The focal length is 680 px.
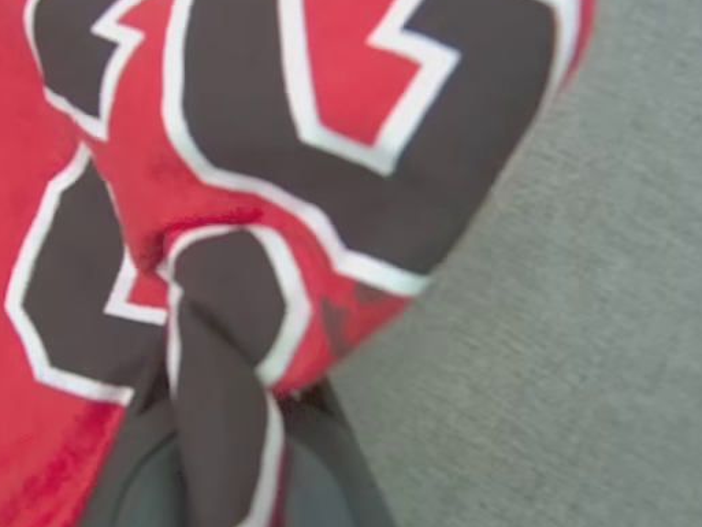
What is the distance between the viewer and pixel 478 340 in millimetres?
188

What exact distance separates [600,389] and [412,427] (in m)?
0.051

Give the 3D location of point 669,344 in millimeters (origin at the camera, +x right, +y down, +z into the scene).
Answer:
(84, 22, 196)

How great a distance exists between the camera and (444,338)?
187mm

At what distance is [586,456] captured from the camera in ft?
0.603

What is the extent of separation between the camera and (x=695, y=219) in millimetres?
208

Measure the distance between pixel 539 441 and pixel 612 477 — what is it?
0.020 meters

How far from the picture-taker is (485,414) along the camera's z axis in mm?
183

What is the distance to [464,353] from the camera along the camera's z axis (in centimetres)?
18.7

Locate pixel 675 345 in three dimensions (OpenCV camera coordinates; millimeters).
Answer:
(86, 22, 196)

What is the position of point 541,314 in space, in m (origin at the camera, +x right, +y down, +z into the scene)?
(0.050, 0.013, 0.193)

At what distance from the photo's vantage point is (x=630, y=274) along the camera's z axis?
20.0 centimetres

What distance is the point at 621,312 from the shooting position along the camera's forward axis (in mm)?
196

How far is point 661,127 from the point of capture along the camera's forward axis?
0.217 m
